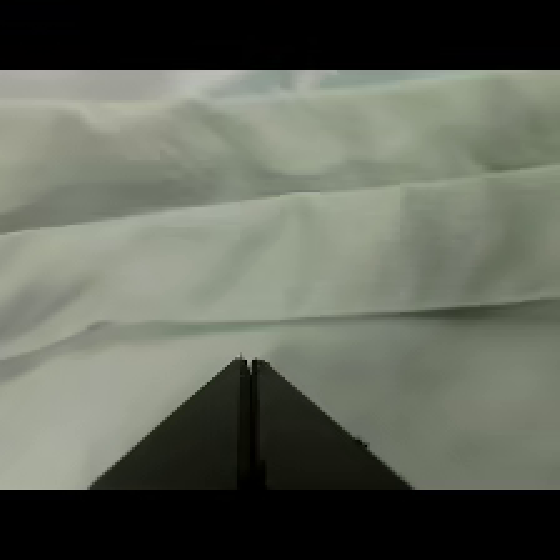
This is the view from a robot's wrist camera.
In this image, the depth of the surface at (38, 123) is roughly 8.2 in.
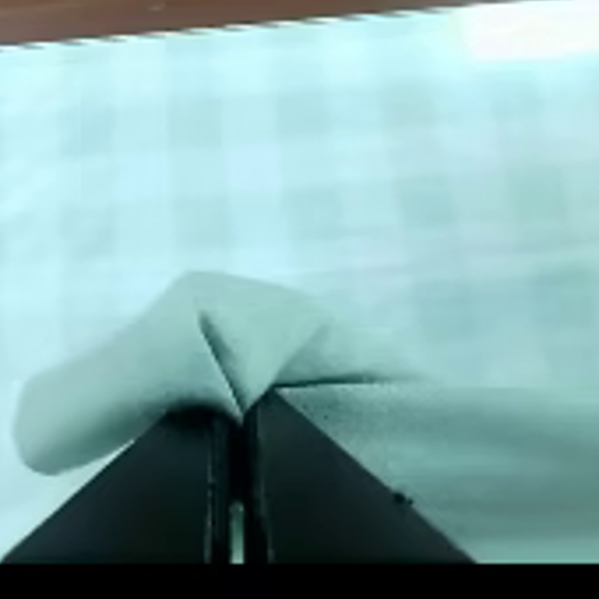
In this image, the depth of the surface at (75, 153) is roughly 22.6 in.
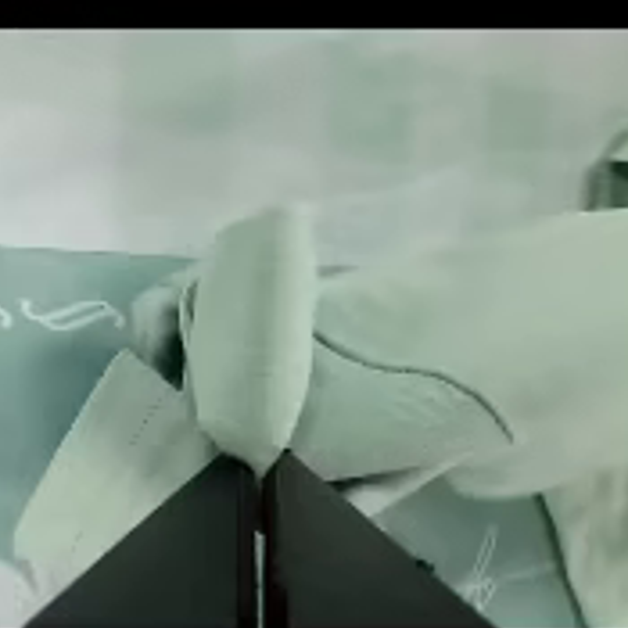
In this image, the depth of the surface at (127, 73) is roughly 9.9 in.
